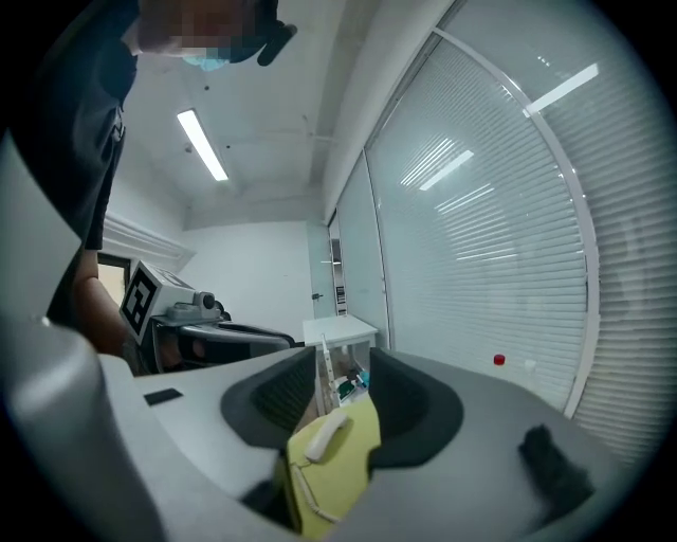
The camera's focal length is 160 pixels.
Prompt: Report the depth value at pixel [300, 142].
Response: Close to 215.6 cm.

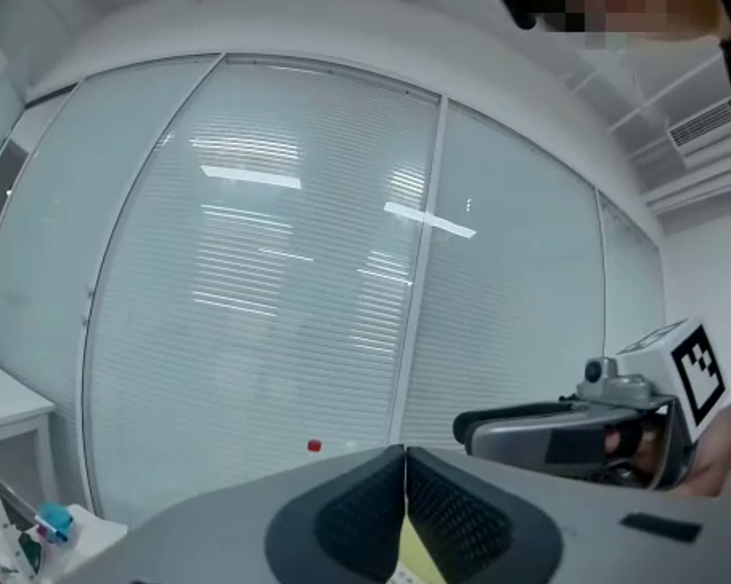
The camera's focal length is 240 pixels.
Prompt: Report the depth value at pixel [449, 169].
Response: Close to 93.2 cm.

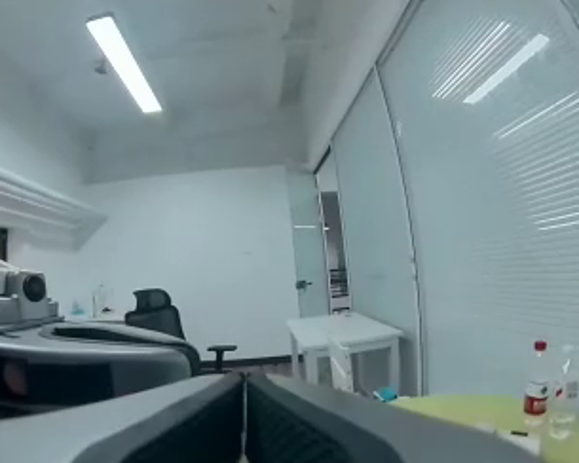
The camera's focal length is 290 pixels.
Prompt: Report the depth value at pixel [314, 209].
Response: Close to 346.5 cm.

